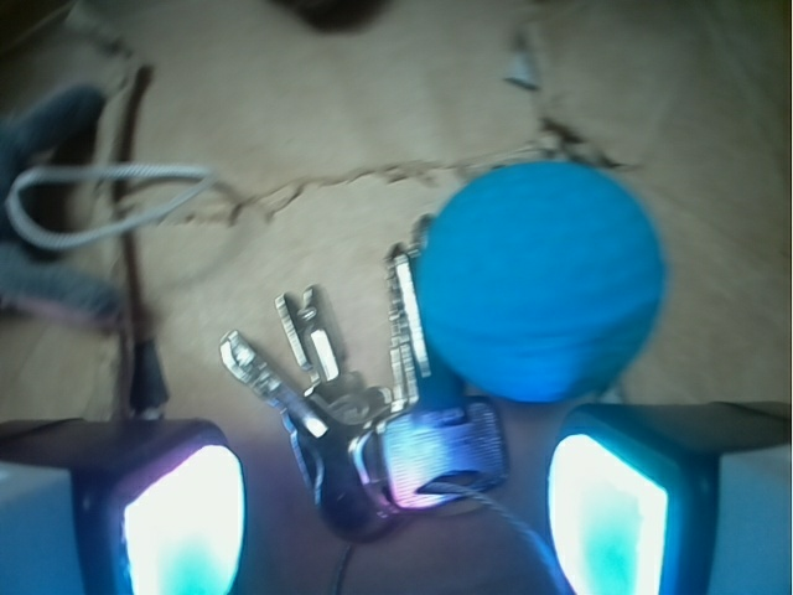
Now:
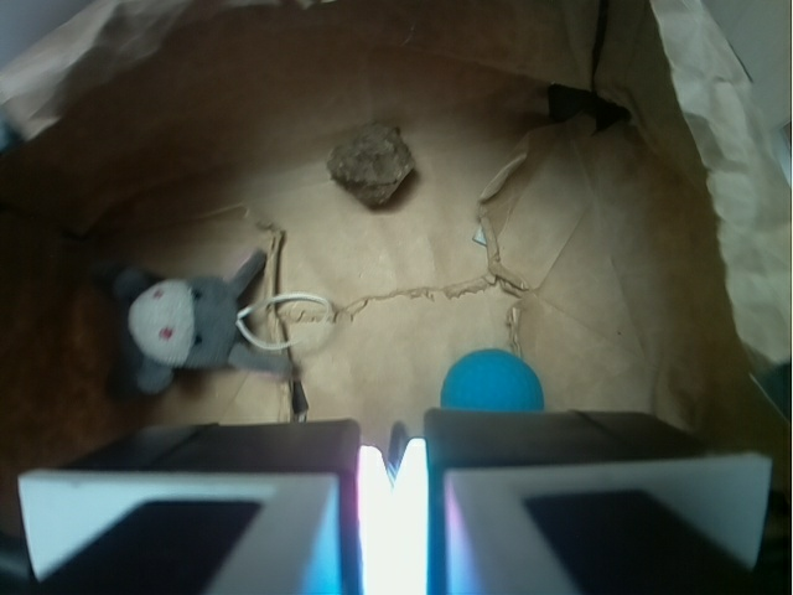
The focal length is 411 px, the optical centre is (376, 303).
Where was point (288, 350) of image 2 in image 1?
[130, 274]
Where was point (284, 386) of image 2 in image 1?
[108, 345]
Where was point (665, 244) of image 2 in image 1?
out of view
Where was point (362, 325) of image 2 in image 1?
[289, 232]
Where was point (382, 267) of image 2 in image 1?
[333, 123]
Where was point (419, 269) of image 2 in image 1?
[406, 129]
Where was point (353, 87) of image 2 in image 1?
out of view
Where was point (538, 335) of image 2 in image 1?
hidden
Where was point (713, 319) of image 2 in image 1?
out of view
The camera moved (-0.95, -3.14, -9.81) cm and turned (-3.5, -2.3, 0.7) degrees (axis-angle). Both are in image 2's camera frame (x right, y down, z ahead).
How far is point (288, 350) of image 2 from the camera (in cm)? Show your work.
Match in image 1: (130, 274)
Lens distortion: small
With the camera's turn undone = (130, 274) rotated by (3.5, 2.3, -0.7) degrees = (150, 252)
Parallax in x = 150 - 288 = -138 px
Pixels from centre = 150 - 376 = -226 px
Depth = (focal length * move right - pixels from centre * move ahead) / parallax = (411 * (-0.95) - (-226) * (-9.81)) / (-138) = (-390.45 - 2217.06) / (-138) = -2607.51 / (-138) = 18.9 cm
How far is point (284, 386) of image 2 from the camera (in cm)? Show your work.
Match in image 1: (108, 345)
Lens distortion: too large to triangulate
Depth by eye: about 18.0 cm
